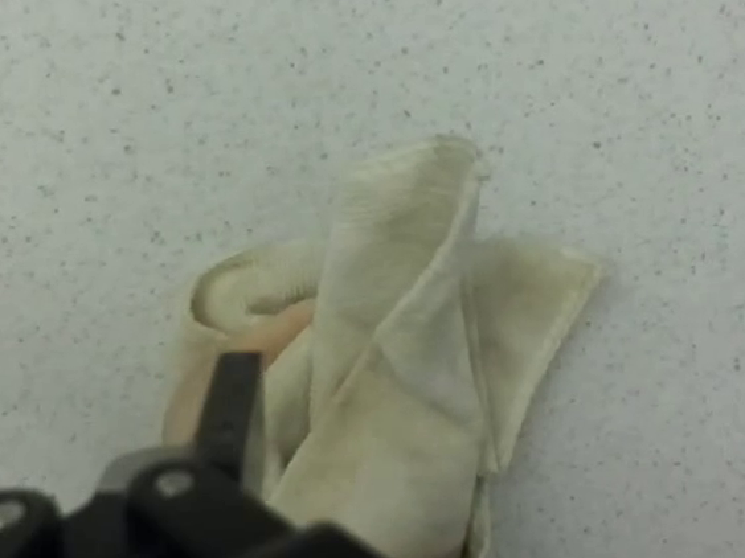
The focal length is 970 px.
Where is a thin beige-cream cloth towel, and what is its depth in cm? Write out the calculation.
Position in the image: (401, 381)
Edges: (214, 266), (531, 396)
Span in the image = √((531 − 214)² + (396 − 266)²) = 343 px
Physical span ≈ 12.3 cm
Distance from the camera = focal length × physical span / span in the image = 970 × 12.3 / 343 = 34.8 cm
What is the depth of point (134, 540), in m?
0.112
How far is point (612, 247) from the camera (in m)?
0.339
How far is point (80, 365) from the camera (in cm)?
33.8
